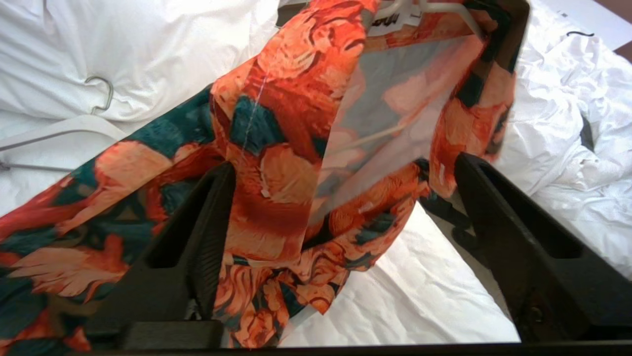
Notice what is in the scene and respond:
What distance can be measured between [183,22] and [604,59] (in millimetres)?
1442

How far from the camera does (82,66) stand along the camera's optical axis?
29.19 inches

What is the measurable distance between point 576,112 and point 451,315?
0.786 m

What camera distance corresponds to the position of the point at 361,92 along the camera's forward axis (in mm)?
186

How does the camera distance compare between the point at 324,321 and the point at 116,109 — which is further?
the point at 116,109

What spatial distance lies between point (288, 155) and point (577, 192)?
3.871ft

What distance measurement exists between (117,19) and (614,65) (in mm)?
1604

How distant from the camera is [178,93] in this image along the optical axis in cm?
85.7

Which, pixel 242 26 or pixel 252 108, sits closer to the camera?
pixel 252 108

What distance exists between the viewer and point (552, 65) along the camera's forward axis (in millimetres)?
1098

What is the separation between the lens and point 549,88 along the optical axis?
1046 mm

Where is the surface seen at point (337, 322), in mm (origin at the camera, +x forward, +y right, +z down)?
(651, 42, 283)

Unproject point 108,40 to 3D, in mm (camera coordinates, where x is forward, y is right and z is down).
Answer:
(734, -482, -330)

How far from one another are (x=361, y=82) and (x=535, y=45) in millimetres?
1313

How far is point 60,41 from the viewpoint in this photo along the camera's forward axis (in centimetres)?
70.3

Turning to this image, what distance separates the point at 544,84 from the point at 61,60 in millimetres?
1375

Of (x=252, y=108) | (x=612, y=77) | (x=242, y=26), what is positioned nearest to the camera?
(x=252, y=108)

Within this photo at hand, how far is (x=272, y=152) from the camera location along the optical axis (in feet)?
0.454

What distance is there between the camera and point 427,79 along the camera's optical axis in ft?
0.646

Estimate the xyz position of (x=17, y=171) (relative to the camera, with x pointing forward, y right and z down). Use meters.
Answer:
(0.711, -0.671, -0.026)

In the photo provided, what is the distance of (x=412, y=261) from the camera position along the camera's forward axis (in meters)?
0.754

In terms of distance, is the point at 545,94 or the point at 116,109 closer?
the point at 116,109

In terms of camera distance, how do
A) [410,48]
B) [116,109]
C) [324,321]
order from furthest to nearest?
[116,109], [324,321], [410,48]
